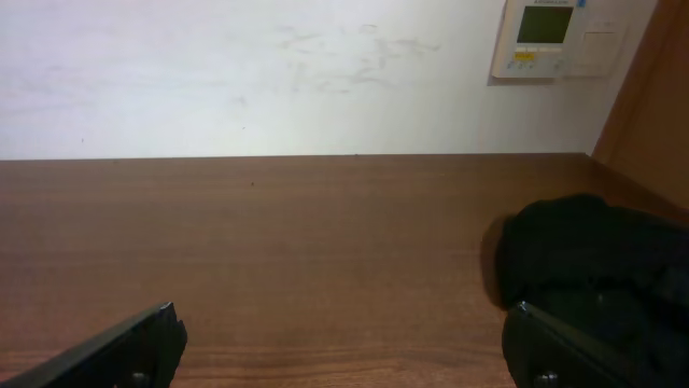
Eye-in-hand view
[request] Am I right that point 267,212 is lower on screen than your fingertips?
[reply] no
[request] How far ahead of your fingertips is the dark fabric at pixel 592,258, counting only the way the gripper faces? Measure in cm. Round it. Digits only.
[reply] 20
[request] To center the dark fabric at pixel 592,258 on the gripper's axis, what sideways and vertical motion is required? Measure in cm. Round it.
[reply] 23 to the right, 12 down
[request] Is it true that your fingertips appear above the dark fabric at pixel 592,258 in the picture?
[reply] no
